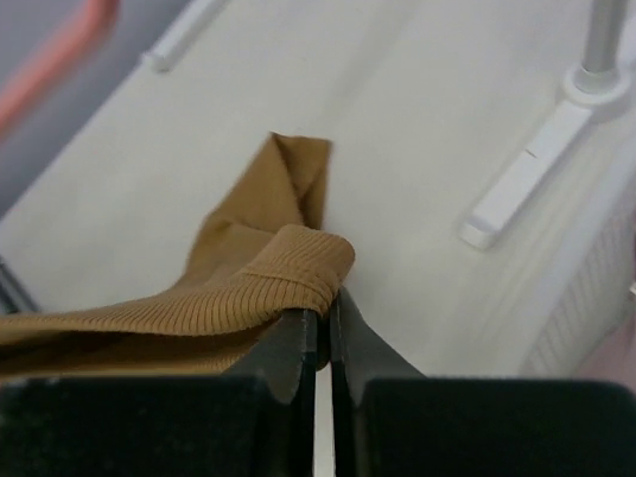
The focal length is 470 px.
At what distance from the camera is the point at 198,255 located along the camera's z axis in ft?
1.601

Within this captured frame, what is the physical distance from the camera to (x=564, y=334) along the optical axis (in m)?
0.297

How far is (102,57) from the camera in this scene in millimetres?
678

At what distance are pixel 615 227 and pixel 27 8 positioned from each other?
0.685 m

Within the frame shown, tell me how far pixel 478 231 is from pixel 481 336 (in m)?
0.084

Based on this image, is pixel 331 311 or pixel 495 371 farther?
pixel 495 371

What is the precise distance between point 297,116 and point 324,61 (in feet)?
0.269

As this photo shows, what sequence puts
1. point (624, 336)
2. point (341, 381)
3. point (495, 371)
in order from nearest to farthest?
1. point (341, 381)
2. point (495, 371)
3. point (624, 336)

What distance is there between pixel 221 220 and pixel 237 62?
240mm

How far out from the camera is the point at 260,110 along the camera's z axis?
555 millimetres

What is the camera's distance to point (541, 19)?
47.2 centimetres

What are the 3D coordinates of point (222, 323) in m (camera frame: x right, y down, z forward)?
(-0.027, 0.024, 0.132)

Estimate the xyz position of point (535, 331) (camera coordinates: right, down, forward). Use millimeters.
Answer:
(126, 54, 265)

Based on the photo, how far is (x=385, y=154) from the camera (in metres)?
0.470

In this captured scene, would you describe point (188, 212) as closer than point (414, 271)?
No

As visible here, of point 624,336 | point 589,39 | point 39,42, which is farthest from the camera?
point 39,42

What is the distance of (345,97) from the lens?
51.9 centimetres

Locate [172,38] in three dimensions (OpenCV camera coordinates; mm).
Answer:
(-201, -277, 642)

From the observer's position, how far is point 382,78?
0.511m

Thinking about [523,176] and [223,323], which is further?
[523,176]

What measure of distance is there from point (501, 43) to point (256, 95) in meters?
0.283

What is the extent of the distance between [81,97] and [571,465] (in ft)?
2.564

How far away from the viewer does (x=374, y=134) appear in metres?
0.484
